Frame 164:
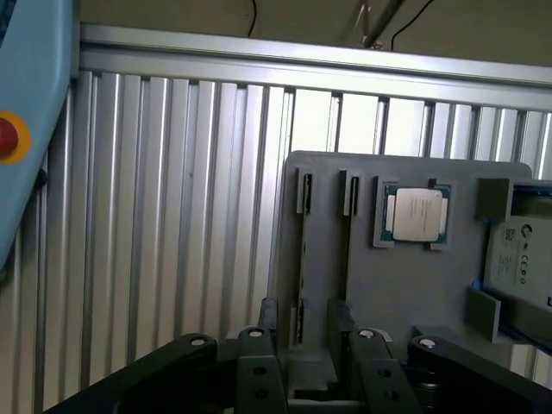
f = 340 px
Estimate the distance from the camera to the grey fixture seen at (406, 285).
287mm.
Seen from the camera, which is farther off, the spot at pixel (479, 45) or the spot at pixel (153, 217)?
The spot at pixel (479, 45).
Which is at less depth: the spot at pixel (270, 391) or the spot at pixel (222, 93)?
The spot at pixel (270, 391).
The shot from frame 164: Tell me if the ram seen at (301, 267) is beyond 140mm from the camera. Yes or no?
Yes.
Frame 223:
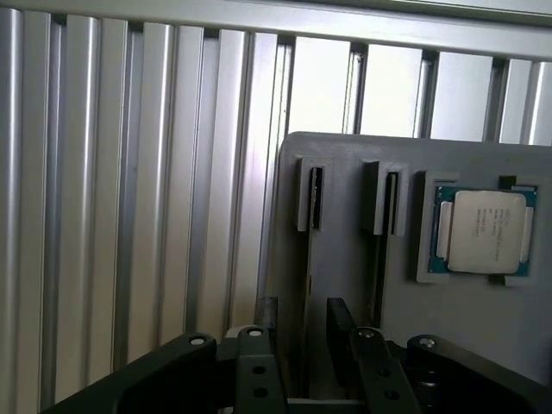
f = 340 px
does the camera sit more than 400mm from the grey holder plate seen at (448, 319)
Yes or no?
No.
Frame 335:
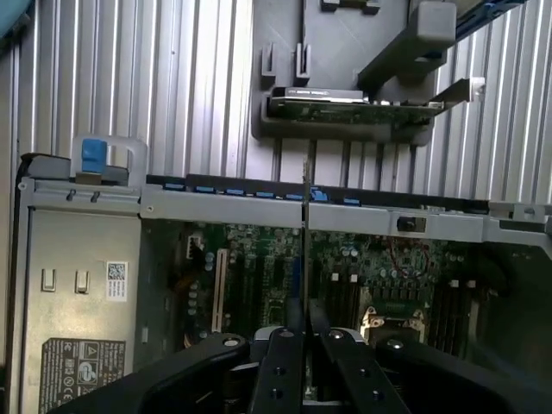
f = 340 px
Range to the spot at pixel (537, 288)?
307mm.
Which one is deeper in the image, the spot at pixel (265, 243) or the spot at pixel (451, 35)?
The spot at pixel (265, 243).
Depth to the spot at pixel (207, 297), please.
363mm.
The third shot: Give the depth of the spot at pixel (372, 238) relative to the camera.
374mm.
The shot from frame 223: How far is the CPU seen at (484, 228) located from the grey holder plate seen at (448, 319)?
55mm.
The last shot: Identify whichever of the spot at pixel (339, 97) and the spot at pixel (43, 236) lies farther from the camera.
The spot at pixel (339, 97).
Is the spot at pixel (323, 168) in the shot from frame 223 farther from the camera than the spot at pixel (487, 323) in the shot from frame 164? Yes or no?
No.
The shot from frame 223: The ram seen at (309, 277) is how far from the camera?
171mm.
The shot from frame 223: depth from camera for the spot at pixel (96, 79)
180mm.
